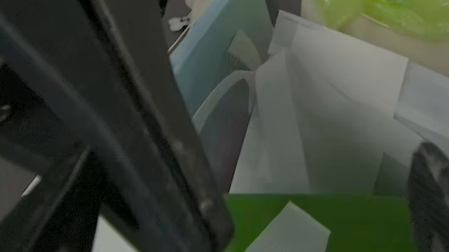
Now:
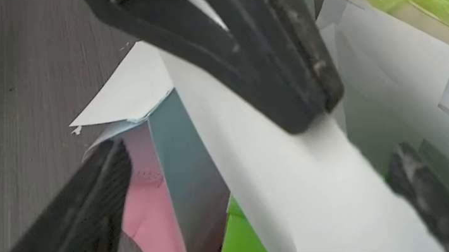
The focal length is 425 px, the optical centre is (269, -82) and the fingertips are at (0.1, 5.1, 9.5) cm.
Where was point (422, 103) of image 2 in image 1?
[379, 117]
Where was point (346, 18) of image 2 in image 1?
[297, 41]
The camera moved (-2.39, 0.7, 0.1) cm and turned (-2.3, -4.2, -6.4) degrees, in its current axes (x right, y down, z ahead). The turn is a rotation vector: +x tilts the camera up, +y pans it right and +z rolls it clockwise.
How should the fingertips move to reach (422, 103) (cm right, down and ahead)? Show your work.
Match in image 1: (379, 117)
Lens distortion: small
With the camera's turn undone = (379, 117) rotated by (2.3, 4.2, 6.4) degrees = (388, 113)
Disparity in x = 388 − 422 = -34 px
Pixels from centre = 388 − 269 = 119 px
Depth = (focal length × move right − pixels from centre × move ahead) ÷ disparity = (425 × (-2.39) − 119 × 0.1) ÷ (-34) = (-1015.75 − 11.9) ÷ (-34) = -1027.65 ÷ (-34) = 30.2 cm
Right of the camera ≈ 11.0 cm
Down from the camera ≈ 12.4 cm
Offset = (right, down, depth) − fingertips = (11.0, 12.4, 30.2) − (0.1, 5.1, 9.5) = (10.9, 7.3, 20.7) cm
If I closed now, would that point be between the fingertips? no
